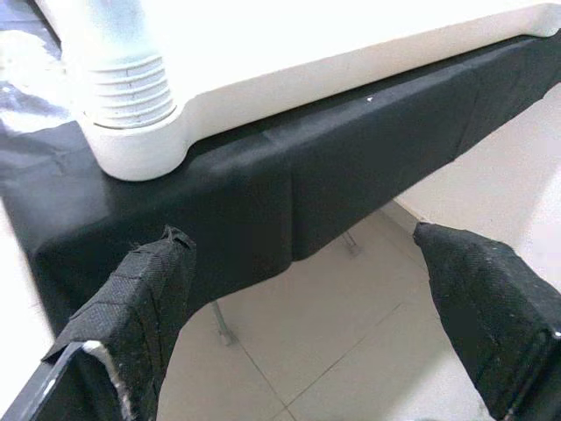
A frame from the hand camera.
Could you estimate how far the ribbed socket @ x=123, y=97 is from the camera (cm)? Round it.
approx. 16 cm
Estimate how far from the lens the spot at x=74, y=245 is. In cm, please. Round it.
approx. 16 cm
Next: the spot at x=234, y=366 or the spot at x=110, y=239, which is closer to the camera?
the spot at x=110, y=239
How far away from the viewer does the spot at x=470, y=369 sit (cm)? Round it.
approx. 8 cm
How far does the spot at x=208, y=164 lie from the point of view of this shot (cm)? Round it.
approx. 20 cm
